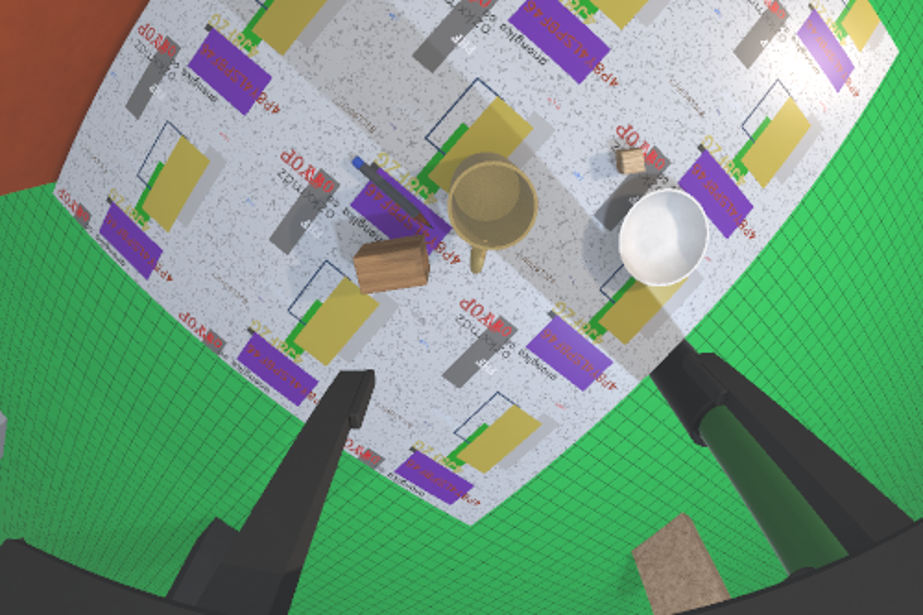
Find the offset of the block at (630, 161) from the fingertip point, expressed in the gripper frame. Report lengths in cm. Tell me briefly.
Answer: Approximately 15.7cm to the right, 3.8cm up and 37.9cm forward.
In gripper terms, how much left/right and up/down until the tool tip points at the marker at (390, 191), in cm? Answer in a sentence.
Answer: Move 9.5cm to the left and 0.3cm up to align with the marker at (390, 191).
Relative to my fingertips, how far to the side is the block at (392, 265), in cm? Tell me briefly.
Answer: That's 8.9cm to the left.
